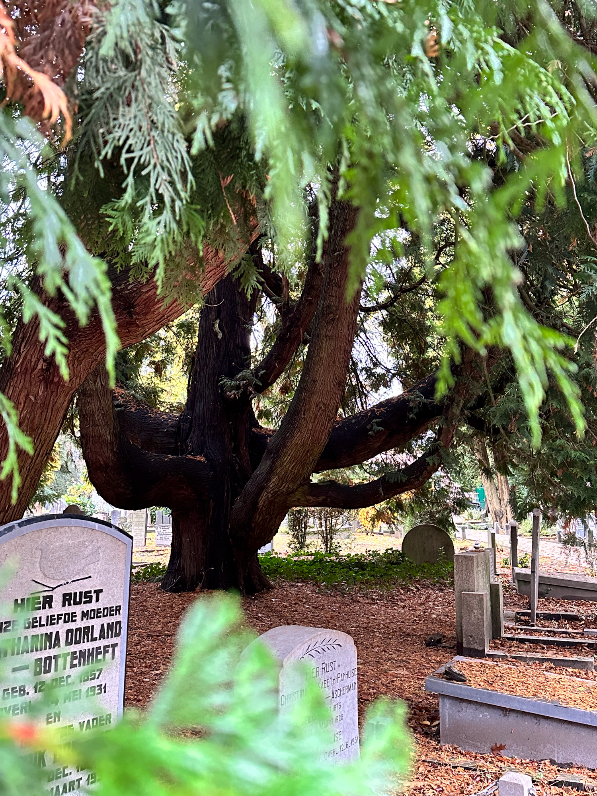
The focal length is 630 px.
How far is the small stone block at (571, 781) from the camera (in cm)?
456.2
